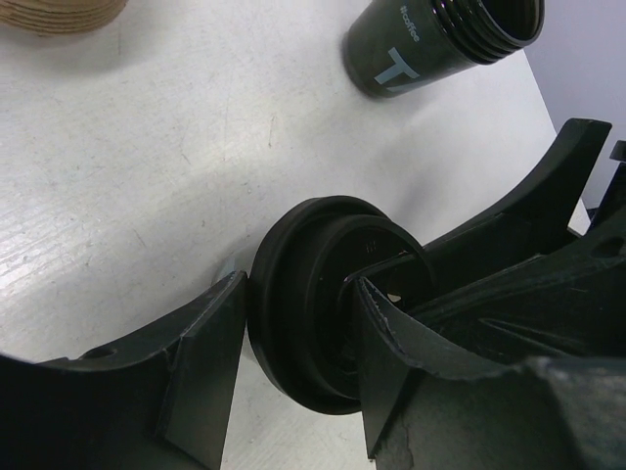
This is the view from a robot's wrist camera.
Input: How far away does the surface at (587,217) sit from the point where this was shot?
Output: The depth is 50.1 cm.
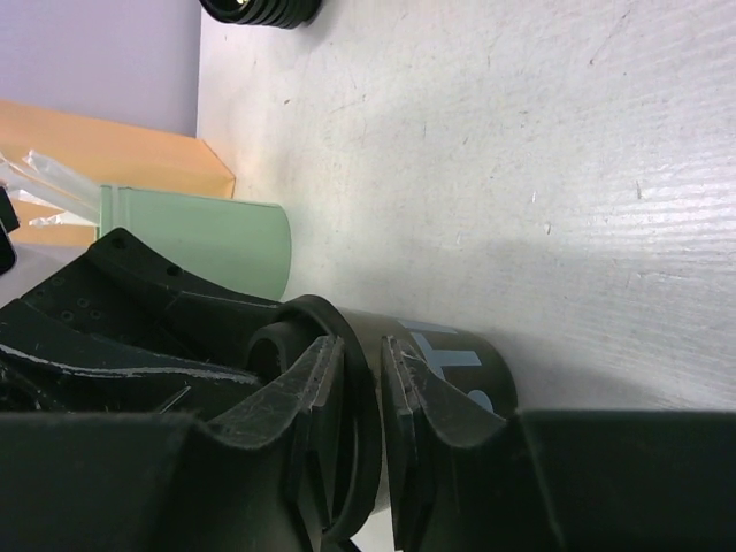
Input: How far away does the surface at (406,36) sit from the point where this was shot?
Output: The depth is 28.4 cm.
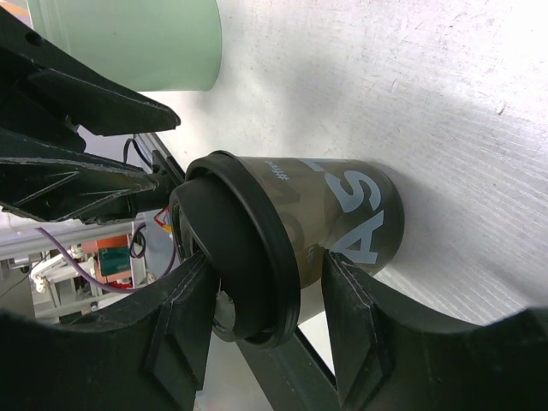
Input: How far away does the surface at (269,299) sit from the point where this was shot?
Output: The depth is 12.4 cm.
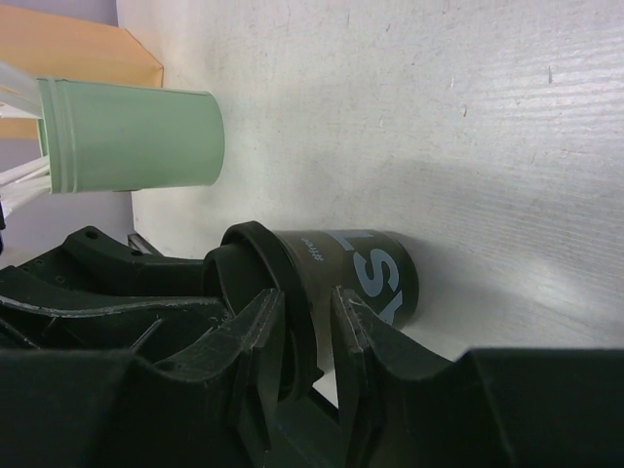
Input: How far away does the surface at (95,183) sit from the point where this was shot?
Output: The depth is 35.2 cm.
